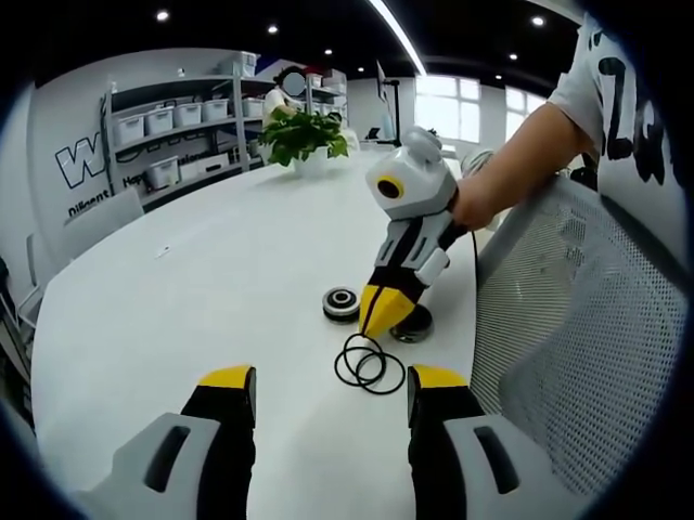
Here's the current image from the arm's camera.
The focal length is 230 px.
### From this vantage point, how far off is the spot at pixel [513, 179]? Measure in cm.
21 cm

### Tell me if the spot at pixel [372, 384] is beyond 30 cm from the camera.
no

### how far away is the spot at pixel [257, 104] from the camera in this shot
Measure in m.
2.10 m

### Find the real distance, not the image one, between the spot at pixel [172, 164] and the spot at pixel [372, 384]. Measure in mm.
2447 mm

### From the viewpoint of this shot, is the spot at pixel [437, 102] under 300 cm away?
no

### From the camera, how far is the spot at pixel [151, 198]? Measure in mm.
1462 mm

